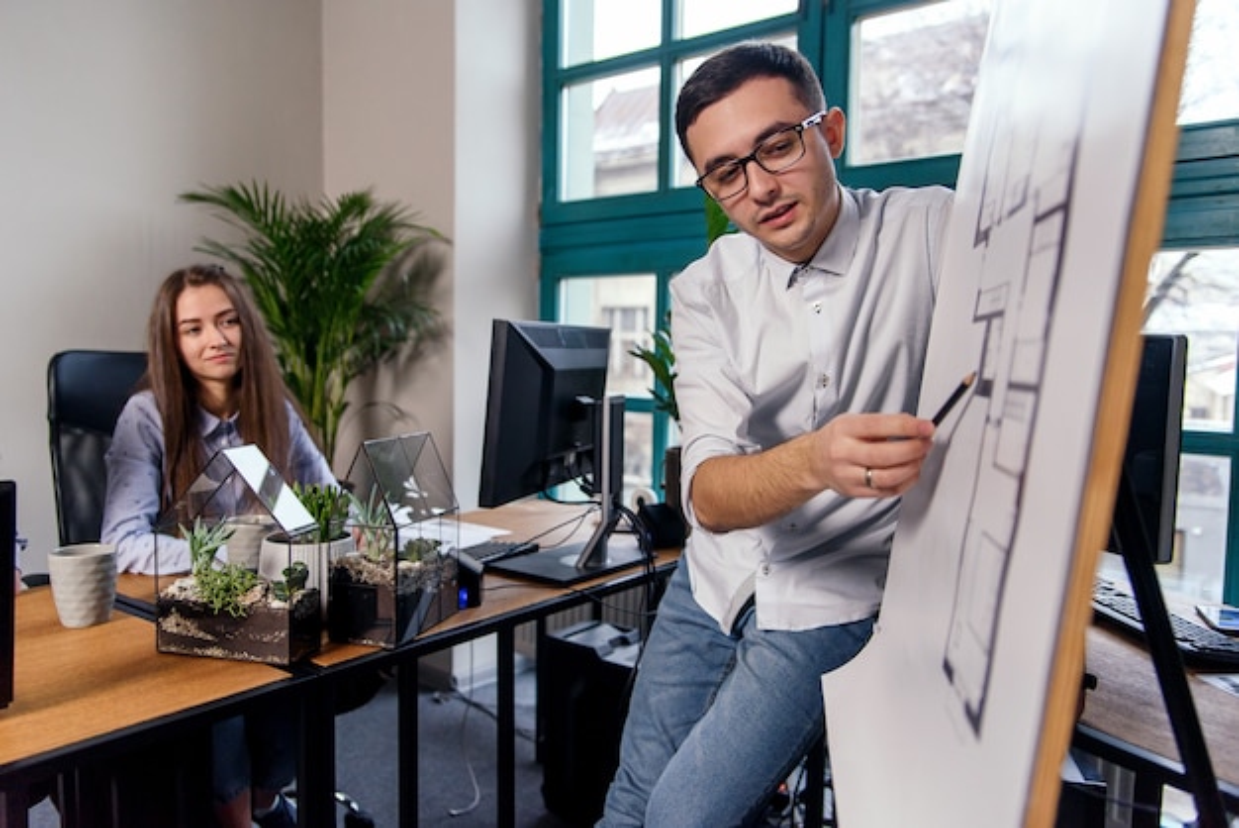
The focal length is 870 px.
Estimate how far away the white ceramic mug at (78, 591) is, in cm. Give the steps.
Endpoints: (83, 543), (83, 628)
Actual size ~ 13.7 cm
Size in pixels = 628 - 543 = 85 px
Depth = focal length * actual size / size in pixels = 870 * 13.7 / 85 = 140.2 cm
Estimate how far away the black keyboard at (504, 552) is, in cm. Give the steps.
Endpoints: (460, 552), (539, 545)
Actual size ~ 17.6 cm
Size in pixels = sqrt((539 - 460)**2 + (552 - 545)**2) = 79 px
Depth = focal length * actual size / size in pixels = 870 * 17.6 / 79 = 193.8 cm
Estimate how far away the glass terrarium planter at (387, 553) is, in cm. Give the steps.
Endpoints: (397, 436), (391, 647)
Actual size ~ 33.4 cm
Size in pixels = sqrt((397 - 391)**2 + (647 - 436)**2) = 211 px
Depth = focal length * actual size / size in pixels = 870 * 33.4 / 211 = 137.7 cm
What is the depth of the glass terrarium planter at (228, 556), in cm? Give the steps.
Endpoints: (246, 444), (248, 662)
Actual size ~ 32.6 cm
Size in pixels = sqrt((248 - 246)**2 + (662 - 444)**2) = 218 px
Depth = focal length * actual size / size in pixels = 870 * 32.6 / 218 = 130.1 cm
